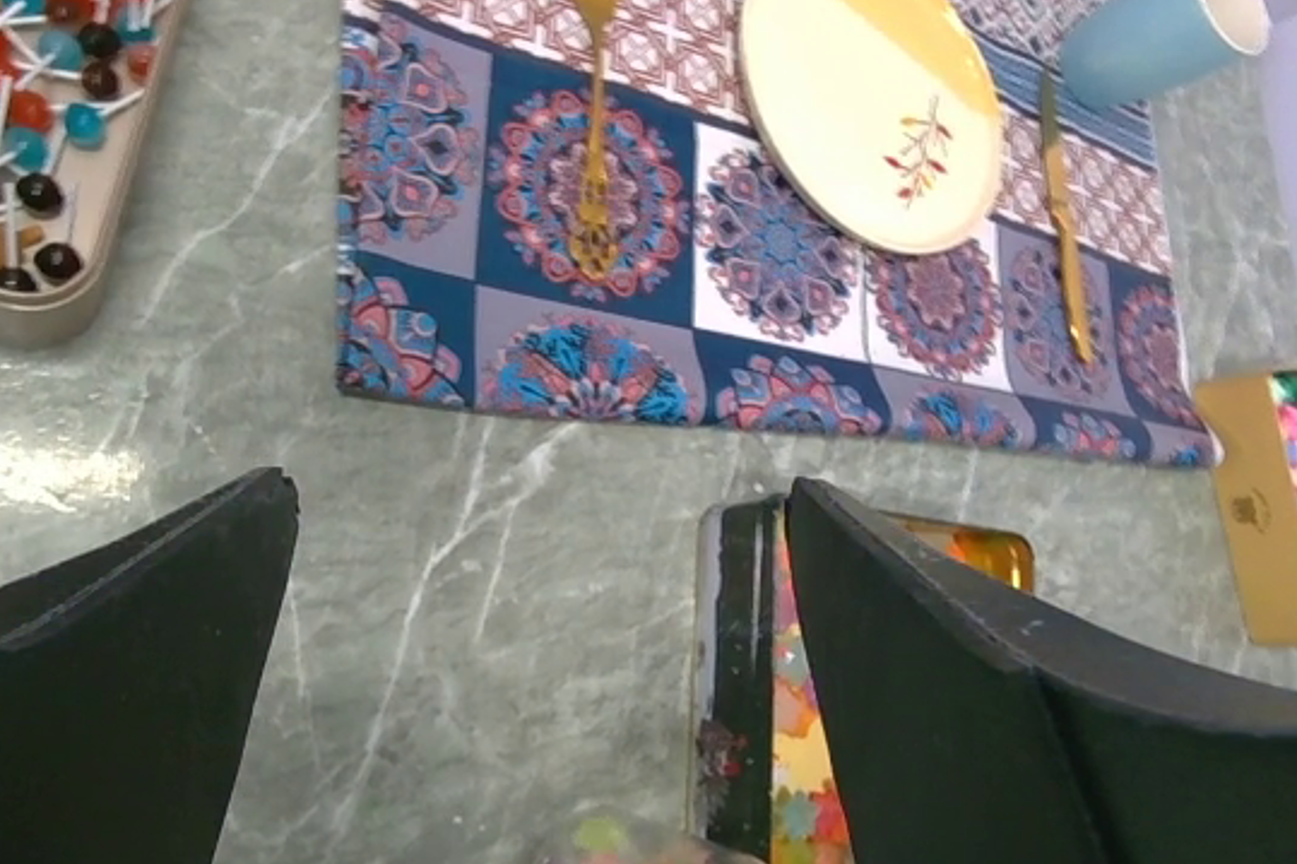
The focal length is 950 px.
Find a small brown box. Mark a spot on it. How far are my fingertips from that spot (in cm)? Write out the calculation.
Where the fingertips would meet: at (539, 496), depth ≈ 14.9 cm
Small brown box: at (1257, 492), depth ≈ 64.0 cm
Forward = object depth - fingertip depth = 64.0 - 14.9 = 49.1 cm
Right of the fingertips ≈ 47.4 cm
Down from the fingertips ≈ 5.7 cm
Total distance = √(forward² + right² + down²) = √(49.1² + 47.4² + 5.7²) = 68.5 cm
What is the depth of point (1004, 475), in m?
0.559
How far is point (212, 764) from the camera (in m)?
0.118
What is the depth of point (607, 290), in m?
0.451
